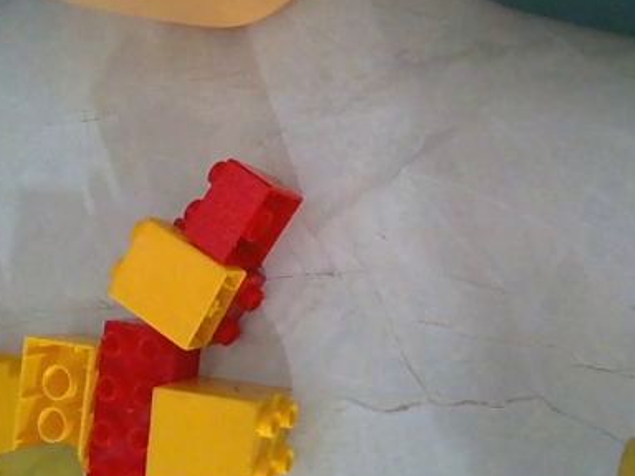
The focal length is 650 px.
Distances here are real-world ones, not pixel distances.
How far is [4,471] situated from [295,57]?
0.20 meters

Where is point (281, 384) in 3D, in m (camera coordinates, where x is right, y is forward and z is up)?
(-0.013, 0.242, -0.054)

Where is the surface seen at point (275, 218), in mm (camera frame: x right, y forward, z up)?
(-15, 237, 7)

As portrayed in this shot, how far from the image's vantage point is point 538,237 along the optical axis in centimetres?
21.7

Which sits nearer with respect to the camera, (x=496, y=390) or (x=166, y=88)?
(x=496, y=390)

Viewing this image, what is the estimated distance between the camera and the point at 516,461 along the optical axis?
0.699 ft

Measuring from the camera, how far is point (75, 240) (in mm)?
277

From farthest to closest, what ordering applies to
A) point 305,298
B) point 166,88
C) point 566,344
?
point 166,88 > point 305,298 > point 566,344

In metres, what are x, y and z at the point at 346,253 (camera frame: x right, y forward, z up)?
(0.011, 0.238, -0.006)

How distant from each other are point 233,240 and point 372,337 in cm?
6.1

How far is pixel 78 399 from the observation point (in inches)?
9.67

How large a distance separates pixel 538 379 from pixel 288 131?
127 mm

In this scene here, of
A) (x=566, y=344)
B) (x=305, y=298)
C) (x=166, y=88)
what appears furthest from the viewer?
(x=166, y=88)

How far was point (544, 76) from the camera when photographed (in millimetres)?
220

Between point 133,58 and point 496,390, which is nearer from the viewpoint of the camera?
point 496,390

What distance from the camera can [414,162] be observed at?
0.23 m

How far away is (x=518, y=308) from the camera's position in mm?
217

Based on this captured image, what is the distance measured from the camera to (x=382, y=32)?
24.0cm

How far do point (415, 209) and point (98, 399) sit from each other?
136 millimetres

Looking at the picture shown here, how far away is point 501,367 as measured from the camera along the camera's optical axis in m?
0.22

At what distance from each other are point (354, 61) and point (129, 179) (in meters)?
0.10

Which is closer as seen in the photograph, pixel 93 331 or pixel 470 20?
pixel 470 20

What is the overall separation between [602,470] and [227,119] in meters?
0.18
